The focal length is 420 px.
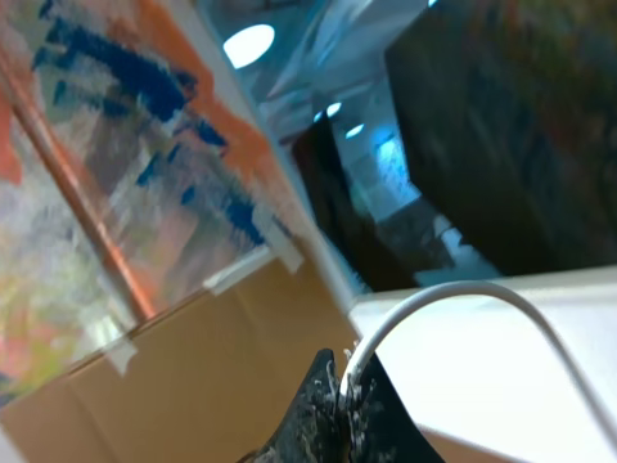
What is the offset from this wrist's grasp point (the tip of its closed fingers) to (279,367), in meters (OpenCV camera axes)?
(-0.075, 0.298, 0.934)

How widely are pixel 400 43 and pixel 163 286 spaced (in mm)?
1072

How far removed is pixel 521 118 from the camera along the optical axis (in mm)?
1534

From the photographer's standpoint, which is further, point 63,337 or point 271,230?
point 271,230

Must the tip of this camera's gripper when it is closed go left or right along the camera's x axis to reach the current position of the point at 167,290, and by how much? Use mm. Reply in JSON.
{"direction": "left", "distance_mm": 324}

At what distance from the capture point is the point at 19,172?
90.8 centimetres

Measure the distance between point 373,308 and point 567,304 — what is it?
1.697 ft

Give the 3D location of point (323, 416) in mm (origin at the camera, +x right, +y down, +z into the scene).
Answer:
(2, 28, 64)

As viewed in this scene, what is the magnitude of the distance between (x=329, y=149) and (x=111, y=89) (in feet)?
1.80

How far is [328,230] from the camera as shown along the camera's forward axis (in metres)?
1.15

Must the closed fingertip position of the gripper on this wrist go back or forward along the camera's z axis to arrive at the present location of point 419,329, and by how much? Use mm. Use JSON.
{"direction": "forward", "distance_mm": 813}

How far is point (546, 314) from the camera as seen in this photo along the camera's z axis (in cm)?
60.4

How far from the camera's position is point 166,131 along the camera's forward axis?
1047 millimetres

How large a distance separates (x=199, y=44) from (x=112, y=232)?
1.802 ft

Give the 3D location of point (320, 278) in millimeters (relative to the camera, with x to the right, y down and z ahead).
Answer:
(35, 125, 1118)

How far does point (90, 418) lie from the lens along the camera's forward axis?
0.86 metres

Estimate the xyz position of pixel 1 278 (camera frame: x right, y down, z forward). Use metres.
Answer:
(-0.603, 0.093, 0.856)

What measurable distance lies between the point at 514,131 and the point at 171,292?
1.32m

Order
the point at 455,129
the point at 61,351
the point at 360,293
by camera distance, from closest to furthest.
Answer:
1. the point at 61,351
2. the point at 360,293
3. the point at 455,129

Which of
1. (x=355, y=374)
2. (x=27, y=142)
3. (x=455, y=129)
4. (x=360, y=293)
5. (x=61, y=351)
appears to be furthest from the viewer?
(x=455, y=129)

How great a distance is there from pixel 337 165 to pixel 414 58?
22.36 inches

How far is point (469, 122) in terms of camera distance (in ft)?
4.72

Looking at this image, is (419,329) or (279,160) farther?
(279,160)

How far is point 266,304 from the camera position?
1048mm

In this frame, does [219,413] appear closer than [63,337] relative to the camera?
No

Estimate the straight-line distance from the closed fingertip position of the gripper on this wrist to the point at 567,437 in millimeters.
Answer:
783

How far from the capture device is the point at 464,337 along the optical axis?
787 millimetres
